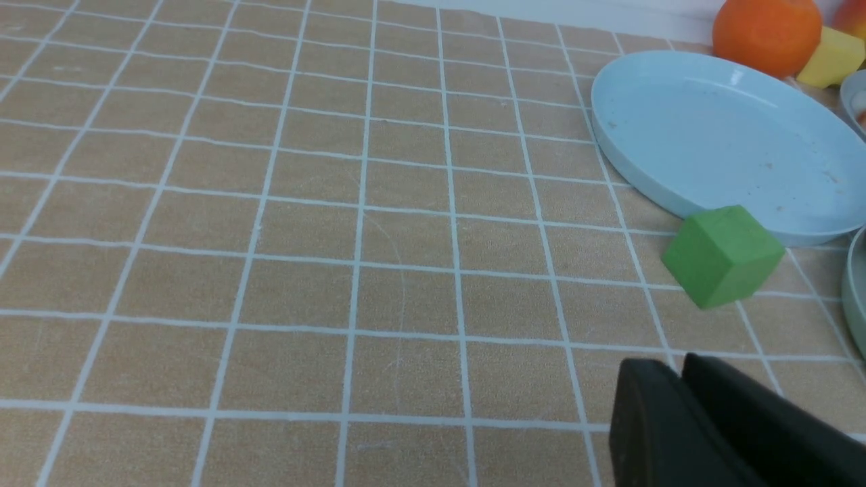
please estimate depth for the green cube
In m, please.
0.284 m
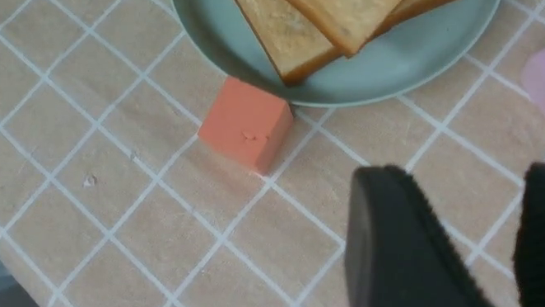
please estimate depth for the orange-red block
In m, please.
0.375 m
